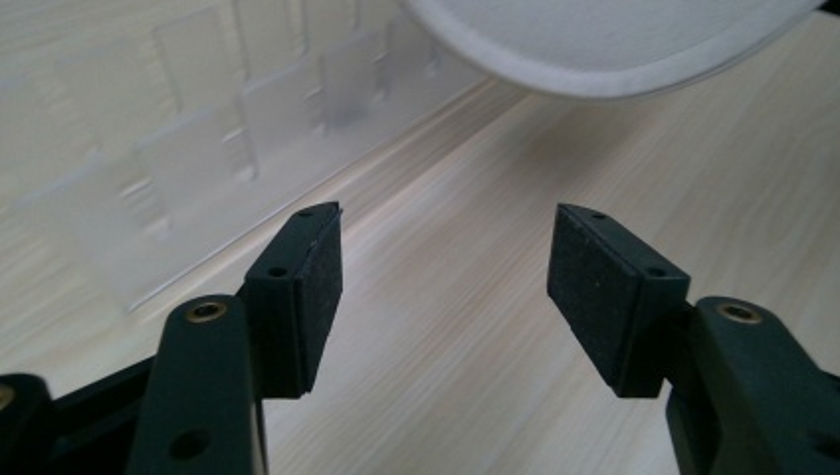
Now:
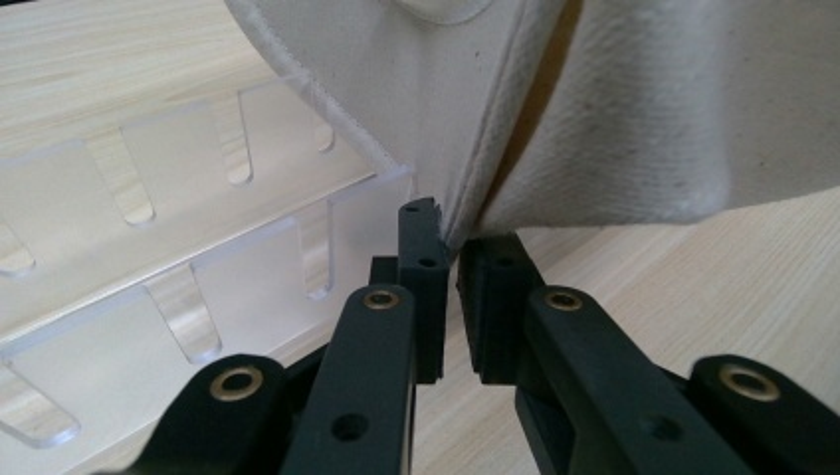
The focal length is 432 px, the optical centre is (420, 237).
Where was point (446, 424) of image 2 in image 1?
[429, 223]
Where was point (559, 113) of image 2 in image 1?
out of view
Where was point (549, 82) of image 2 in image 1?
out of view
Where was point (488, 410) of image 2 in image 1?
[458, 211]
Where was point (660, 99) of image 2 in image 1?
out of view
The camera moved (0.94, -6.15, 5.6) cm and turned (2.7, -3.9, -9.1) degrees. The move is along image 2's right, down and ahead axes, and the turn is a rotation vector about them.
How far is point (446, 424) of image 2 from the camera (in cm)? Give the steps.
In image 1: (429, 223)
Lens distortion: small
With the camera's turn undone = (429, 223) rotated by (-2.7, 3.9, 9.1) degrees = (459, 247)
Disparity in y = 247 − 424 = -177 px
Pixels from centre = 247 − 237 = 10 px
Depth = (focal length × move down − pixels from centre × move ahead) / disparity = (432 × (-6.15) − 10 × 5.6) / (-177) = (-2656.8 − 56) / (-177) = -2712.8 / (-177) = 15.3 cm
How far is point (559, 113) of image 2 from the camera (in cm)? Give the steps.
In image 1: out of view, so can't triangulate
Depth ≈ 7.3 cm
